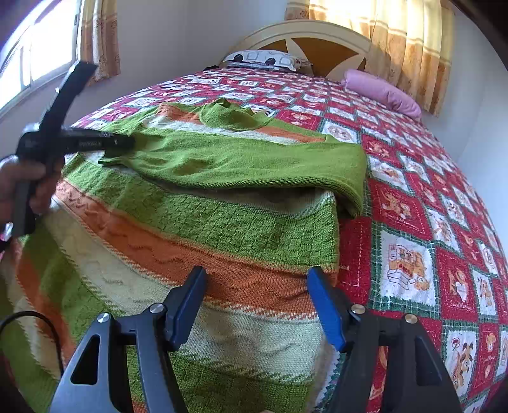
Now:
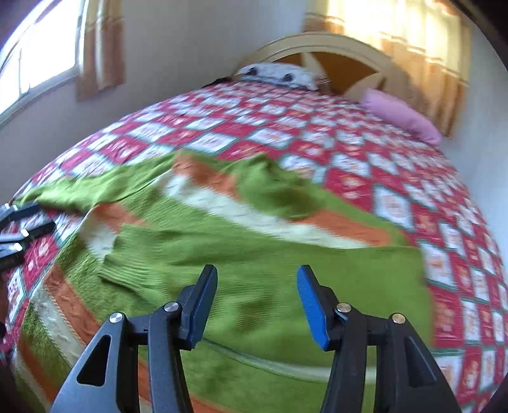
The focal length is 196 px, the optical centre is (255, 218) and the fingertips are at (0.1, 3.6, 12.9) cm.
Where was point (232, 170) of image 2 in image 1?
[199, 110]
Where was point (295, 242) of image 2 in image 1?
[237, 138]
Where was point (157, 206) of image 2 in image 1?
[141, 132]
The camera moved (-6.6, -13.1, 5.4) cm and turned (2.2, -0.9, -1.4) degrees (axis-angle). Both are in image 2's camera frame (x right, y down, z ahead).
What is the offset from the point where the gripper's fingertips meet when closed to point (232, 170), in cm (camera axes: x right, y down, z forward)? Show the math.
Same point in image 1: (199, 110)
Lens distortion: too large to triangulate
Depth by eye: about 28.9 cm
Right of the camera: about -3.6 cm
Down from the camera: about -7.4 cm
From the fingertips = (right, down, depth) - fingertips = (-3.6, -7.4, 28.9) - (0.1, 3.6, 12.9) = (-3.7, -11.0, 16.0) cm
Between the fingers? no
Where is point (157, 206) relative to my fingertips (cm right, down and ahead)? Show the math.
Same point in image 1: (141, 132)
Lens distortion: too large to triangulate
Depth by eye: about 23.4 cm
Right of the camera: about -12.9 cm
Down from the camera: about -1.7 cm
From the fingertips = (right, down, depth) - fingertips = (-12.9, -1.7, 23.4) - (0.1, 3.6, 12.9) = (-13.0, -5.3, 10.5) cm
Between the fingers? no
